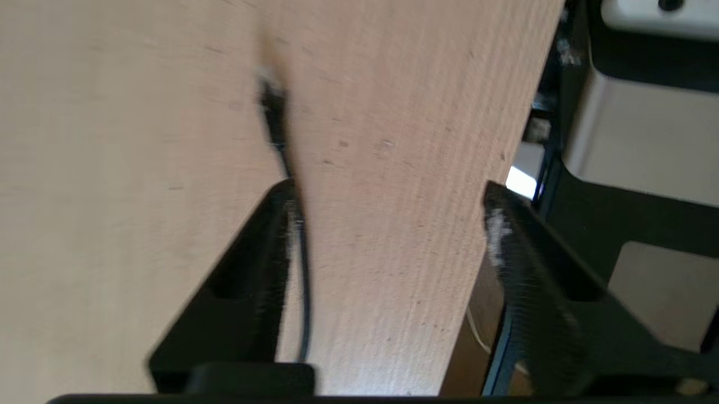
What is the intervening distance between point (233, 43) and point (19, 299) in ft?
0.773

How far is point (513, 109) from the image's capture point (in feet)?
0.606

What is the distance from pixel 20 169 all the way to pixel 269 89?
17.8cm

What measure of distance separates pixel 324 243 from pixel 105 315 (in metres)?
0.163

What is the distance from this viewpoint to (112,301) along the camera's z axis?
24.4 cm

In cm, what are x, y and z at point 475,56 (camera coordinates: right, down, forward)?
(5.8, -7.6, 18.2)

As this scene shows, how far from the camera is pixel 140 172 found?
0.224 metres

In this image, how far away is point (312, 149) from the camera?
0.206 m

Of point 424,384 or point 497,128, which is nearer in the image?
point 497,128

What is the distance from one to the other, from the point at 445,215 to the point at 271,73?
12.3 cm

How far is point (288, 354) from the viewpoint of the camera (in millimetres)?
235

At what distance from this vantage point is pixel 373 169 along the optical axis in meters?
0.203

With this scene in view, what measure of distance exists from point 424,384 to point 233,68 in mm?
220

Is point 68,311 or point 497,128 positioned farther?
point 68,311

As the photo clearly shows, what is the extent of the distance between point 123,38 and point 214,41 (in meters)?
0.056

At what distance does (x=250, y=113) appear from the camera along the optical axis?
20.8cm

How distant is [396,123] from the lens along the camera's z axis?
19.6cm

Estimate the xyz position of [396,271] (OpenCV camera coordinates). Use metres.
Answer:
(0.021, 0.037, 0.214)

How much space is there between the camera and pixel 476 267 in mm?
206

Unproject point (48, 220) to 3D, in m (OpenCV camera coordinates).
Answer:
(-0.206, 0.008, 0.240)
